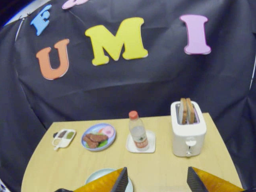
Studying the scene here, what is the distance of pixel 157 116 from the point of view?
817 millimetres

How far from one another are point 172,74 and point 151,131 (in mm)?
372

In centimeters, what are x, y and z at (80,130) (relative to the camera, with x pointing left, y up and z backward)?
(32.1, -23.7, -76.3)

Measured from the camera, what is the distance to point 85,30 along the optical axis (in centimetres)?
64.4

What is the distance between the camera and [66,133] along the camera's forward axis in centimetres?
72.8

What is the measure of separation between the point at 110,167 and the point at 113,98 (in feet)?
1.563

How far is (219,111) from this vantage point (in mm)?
672

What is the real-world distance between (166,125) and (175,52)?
458mm

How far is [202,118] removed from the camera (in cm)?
39.7

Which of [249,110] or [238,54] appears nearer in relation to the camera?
[238,54]

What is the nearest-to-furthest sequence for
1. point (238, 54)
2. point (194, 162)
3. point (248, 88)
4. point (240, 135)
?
point (194, 162)
point (238, 54)
point (248, 88)
point (240, 135)

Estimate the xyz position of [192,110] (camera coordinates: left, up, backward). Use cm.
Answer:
(-22.2, -5.5, -40.3)

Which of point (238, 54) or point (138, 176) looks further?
point (238, 54)

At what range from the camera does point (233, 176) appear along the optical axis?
252 millimetres

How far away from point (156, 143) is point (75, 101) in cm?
65.3

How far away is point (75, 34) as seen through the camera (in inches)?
26.29

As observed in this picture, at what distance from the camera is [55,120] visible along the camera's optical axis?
102.1 cm
